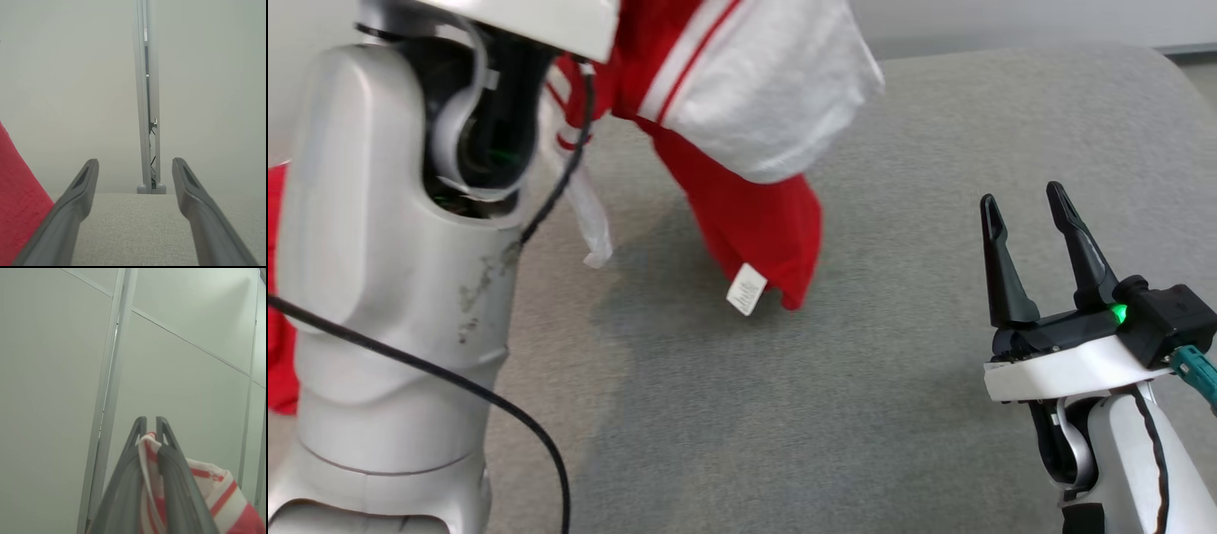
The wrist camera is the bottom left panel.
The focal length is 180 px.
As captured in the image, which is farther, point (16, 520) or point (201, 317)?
point (201, 317)

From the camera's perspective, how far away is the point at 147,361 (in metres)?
0.697

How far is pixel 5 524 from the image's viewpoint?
461mm

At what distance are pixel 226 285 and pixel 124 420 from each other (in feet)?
2.997

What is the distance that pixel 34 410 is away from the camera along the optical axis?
0.505 meters

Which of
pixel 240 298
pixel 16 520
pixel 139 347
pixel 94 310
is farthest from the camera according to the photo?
pixel 240 298

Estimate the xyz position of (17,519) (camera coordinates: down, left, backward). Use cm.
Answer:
(30.7, 29.8, -47.5)

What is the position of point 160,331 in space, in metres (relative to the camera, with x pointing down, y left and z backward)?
(-0.277, -0.112, -0.728)

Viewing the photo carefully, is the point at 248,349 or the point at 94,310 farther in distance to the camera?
the point at 248,349

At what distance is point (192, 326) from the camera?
0.811 meters

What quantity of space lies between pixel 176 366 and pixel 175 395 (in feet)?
0.426

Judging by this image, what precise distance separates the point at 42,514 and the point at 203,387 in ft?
2.642

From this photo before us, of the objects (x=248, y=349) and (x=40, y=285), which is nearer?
(x=40, y=285)

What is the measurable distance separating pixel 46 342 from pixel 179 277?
61.4 cm

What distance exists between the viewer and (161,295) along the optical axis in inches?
28.07

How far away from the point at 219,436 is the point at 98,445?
638 mm

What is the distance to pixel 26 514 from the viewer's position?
48.8 centimetres

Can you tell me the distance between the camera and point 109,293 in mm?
611

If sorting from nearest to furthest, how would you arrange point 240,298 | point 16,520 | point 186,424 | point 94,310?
point 16,520, point 94,310, point 186,424, point 240,298

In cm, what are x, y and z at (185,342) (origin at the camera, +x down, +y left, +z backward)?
(-26.2, -23.8, -80.9)

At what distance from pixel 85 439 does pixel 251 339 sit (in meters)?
1.158

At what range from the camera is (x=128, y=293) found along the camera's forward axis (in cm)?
63.5

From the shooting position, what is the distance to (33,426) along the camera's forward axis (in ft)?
1.650
